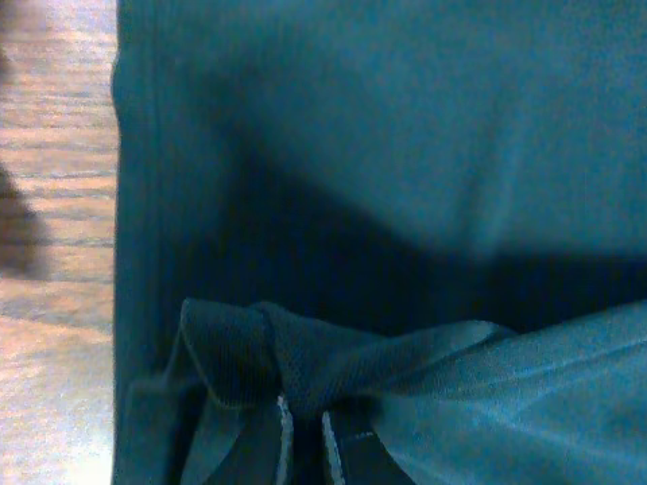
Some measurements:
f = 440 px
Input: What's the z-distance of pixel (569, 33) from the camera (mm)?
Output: About 236 millimetres
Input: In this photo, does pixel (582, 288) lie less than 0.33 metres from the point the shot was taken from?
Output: Yes
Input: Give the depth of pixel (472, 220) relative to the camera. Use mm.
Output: About 202 millimetres
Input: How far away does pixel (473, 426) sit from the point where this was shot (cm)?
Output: About 17.6 centimetres
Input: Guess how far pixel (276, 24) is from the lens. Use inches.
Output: About 8.2 inches
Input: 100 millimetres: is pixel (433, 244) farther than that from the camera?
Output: Yes
